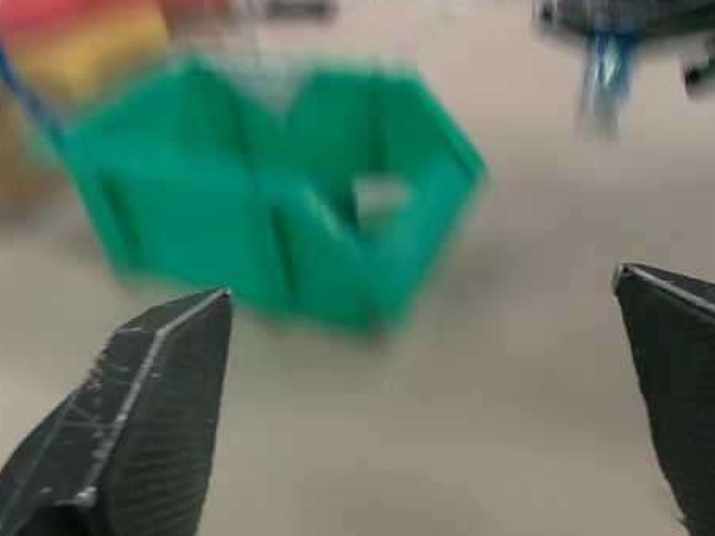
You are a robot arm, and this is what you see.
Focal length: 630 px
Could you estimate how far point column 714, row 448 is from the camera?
Approximately 7.2 centimetres
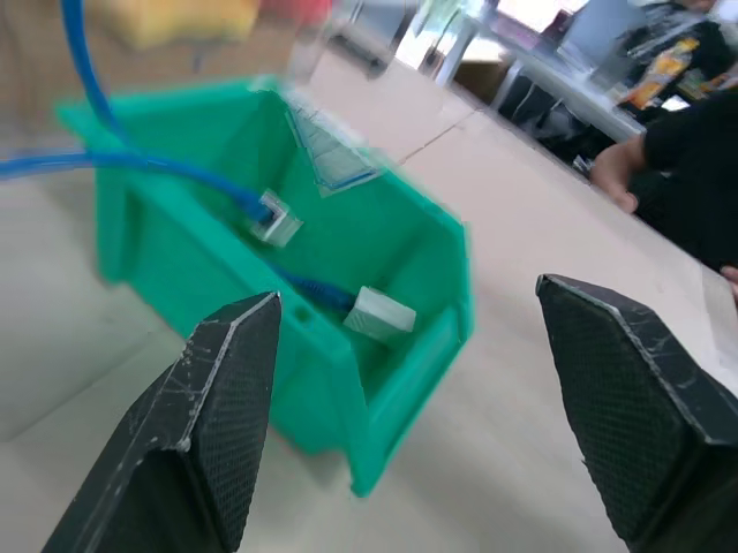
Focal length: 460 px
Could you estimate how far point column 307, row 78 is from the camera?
Approximately 46.5 centimetres
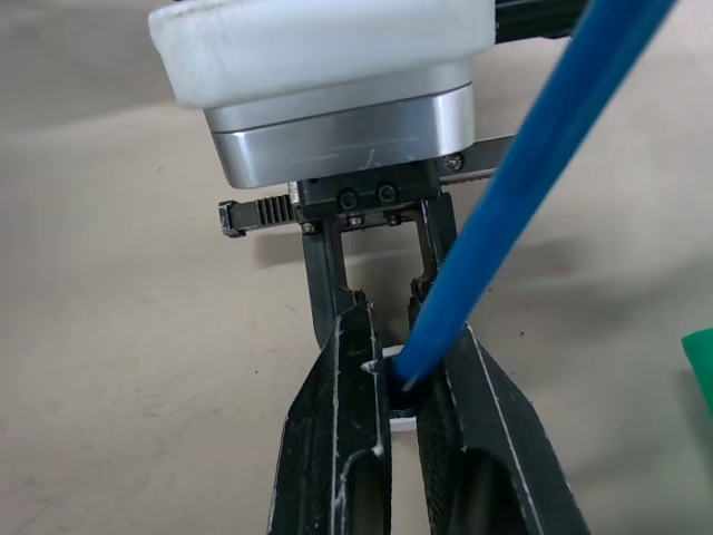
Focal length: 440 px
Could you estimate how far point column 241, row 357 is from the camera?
Approximately 15.6 centimetres
